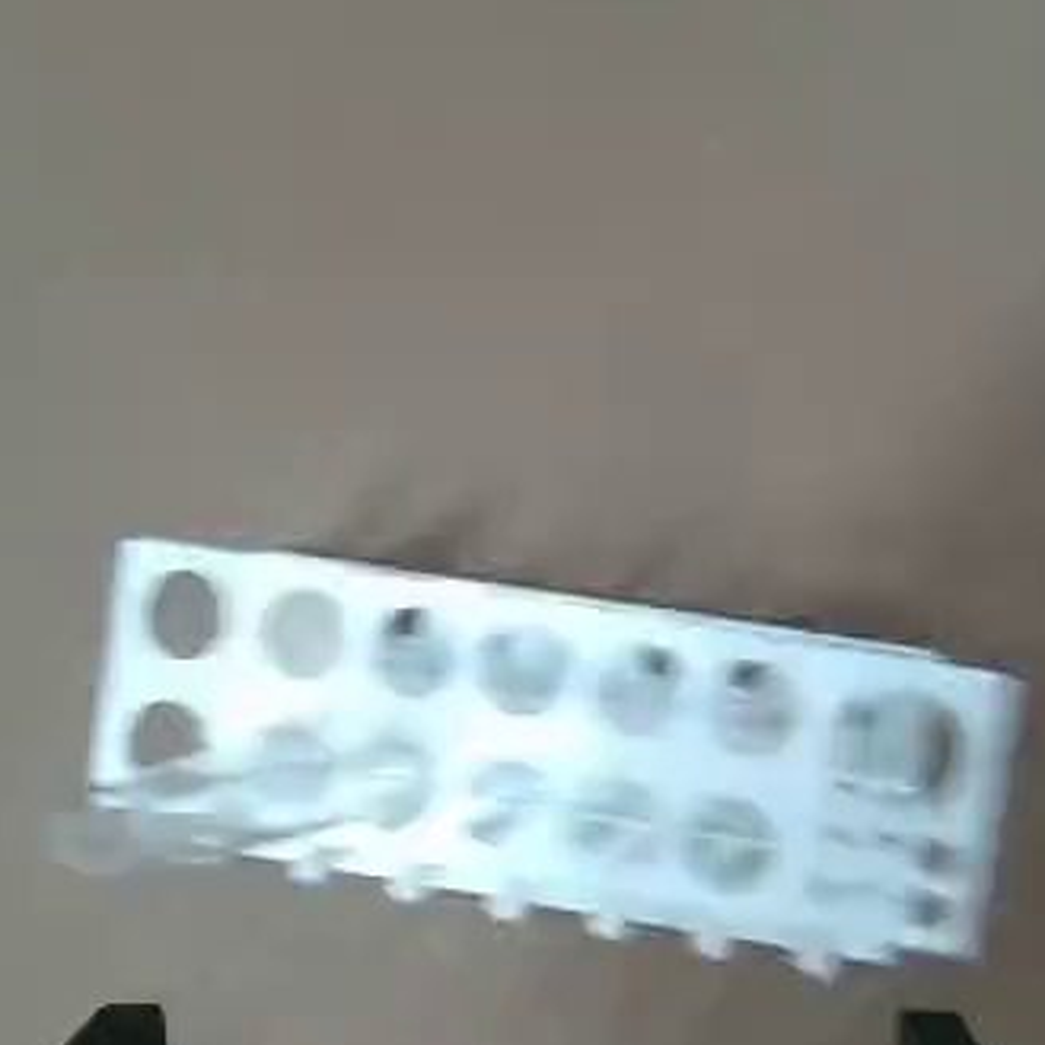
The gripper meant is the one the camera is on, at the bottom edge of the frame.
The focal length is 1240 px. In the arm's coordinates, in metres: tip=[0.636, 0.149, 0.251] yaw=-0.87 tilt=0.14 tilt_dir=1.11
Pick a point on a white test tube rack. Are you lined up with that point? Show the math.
White test tube rack: at (552, 753)
Spot straight below the gripper: (616, 830)
Error right in the picture ~ -0.016 m
Error up in the picture ~ 0.019 m
Picture right, in the arm's axes = (cos(yaw), sin(yaw)) = (cos(-0.87), sin(-0.87)) = (0.645, -0.764)
Picture up, in the arm's axes = (-sin(yaw), cos(yaw)) = (0.764, 0.645)
Move = error right * picture right + error up * picture up = -0.016 * (0.645, -0.764) + 0.019 * (0.764, 0.645) = (0.004, 0.024) m
Goal = tip + move = (0.636, 0.149) + (0.004, 0.024) = (0.640, 0.173) m
Length of the move = sqrt(0.004**2 + 0.024**2) = 0.024 m
Lined up (within 0.02 m)? 0.024 >= 0.02, so no
